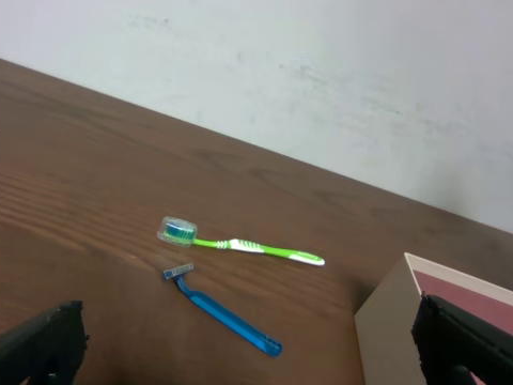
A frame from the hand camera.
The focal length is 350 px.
Toward the blue razor located at x=260, y=340, does the green toothbrush located at x=177, y=231 need to move up or down in the image?
down
Locate the blue razor located at x=260, y=340 first; is the green toothbrush located at x=177, y=231 on its left or right side in the image?
left
